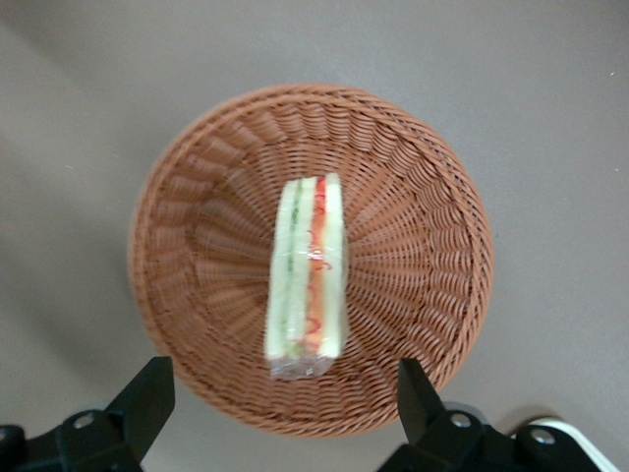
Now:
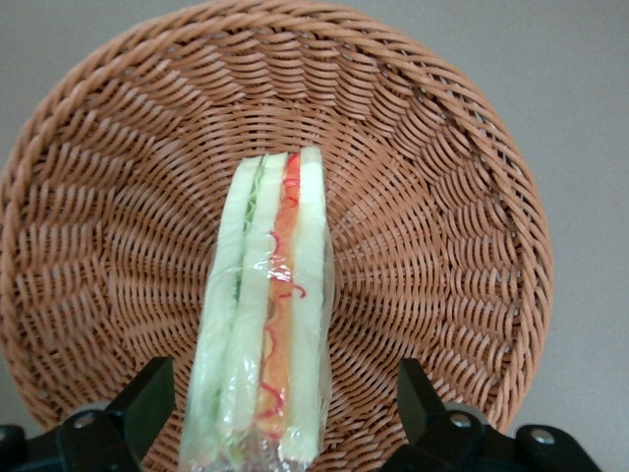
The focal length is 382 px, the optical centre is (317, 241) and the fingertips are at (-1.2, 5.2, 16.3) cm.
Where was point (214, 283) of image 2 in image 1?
[276, 262]
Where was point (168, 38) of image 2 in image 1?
[242, 111]
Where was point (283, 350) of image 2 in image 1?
[319, 298]
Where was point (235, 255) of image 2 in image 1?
[287, 245]
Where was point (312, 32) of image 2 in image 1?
[332, 104]
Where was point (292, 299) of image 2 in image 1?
[323, 270]
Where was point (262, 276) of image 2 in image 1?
[305, 257]
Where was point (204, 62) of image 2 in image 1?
[262, 121]
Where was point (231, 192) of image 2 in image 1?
[281, 204]
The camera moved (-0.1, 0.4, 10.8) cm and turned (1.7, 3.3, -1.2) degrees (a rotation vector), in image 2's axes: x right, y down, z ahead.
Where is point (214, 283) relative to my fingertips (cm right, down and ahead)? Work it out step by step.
Match in image 1: (276, 262)
Lens distortion: small
With the camera's turn undone = (276, 262) rotated by (-1.7, -3.3, 1.2) degrees = (253, 273)
Parallax in x = 253 − 214 = 39 px
Pixels from centre = 253 − 317 = -64 px
Depth = (focal length × move right − pixels from centre × move ahead) / parallax = (382 × (-0.1) − (-64) × 10.8) / 39 = (-38.2 − (-691.2)) / 39 = 653 / 39 = 16.7 cm
Right of the camera = (x − centre x) × depth / focal length = (214 − 317) × 16.7 / 382 = -4.5 cm
Down from the camera = (y − centre y) × depth / focal length = (283 − 241) × 16.7 / 382 = 1.8 cm
From the fingertips = (right, down, depth) − fingertips = (-4.5, 1.8, 16.7) − (-1.2, 5.2, 16.3) = (-3.3, -3.4, 0.4) cm
Would closing now pinch that exact spot? no
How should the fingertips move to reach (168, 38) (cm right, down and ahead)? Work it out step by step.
Match in image 1: (242, 111)
Lens distortion: small
With the camera's turn undone = (242, 111) rotated by (-1.7, -3.3, 1.2) degrees = (222, 120)
Parallax in y = 120 − 38 = 82 px
Pixels from centre = 120 − 241 = -121 px
Depth = (focal length × move down − pixels from centre × move ahead) / parallax = (382 × 0.4 − (-121) × 10.8) / 82 = (152.8 − (-1306.8)) / 82 = 1459.6 / 82 = 17.8 cm
Right of the camera = (x − centre x) × depth / focal length = (168 − 317) × 17.8 / 382 = -6.9 cm
Down from the camera = (y − centre y) × depth / focal length = (38 − 241) × 17.8 / 382 = -9.5 cm
From the fingertips = (right, down, depth) − fingertips = (-6.9, -9.5, 17.8) − (-1.2, 5.2, 16.3) = (-5.7, -14.7, 1.5) cm
Would closing now pinch that exact spot? no
